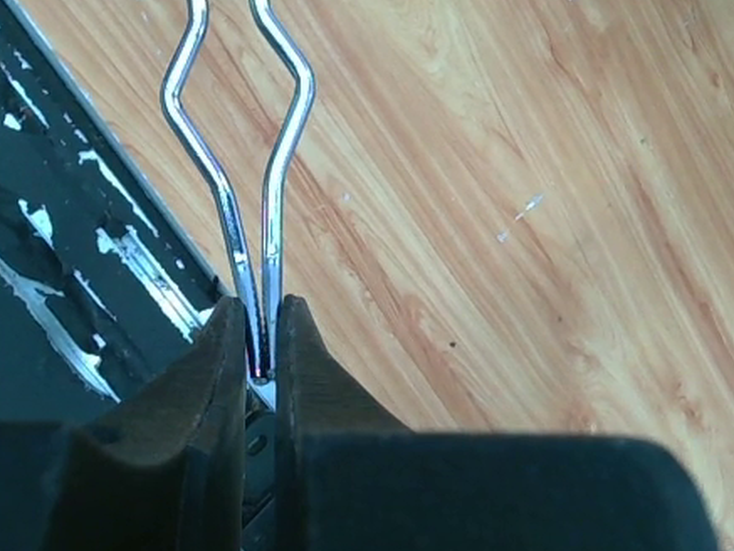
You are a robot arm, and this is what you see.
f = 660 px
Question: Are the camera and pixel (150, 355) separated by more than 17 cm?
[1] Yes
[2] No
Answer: [1]

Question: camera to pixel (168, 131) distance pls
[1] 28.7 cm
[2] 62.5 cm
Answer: [1]

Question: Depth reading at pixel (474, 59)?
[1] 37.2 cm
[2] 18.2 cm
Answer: [1]

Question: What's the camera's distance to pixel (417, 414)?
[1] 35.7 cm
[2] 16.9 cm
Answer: [1]

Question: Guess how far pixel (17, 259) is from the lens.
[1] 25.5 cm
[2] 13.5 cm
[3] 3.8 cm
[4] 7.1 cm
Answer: [1]

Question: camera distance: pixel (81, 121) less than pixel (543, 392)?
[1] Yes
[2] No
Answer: [1]

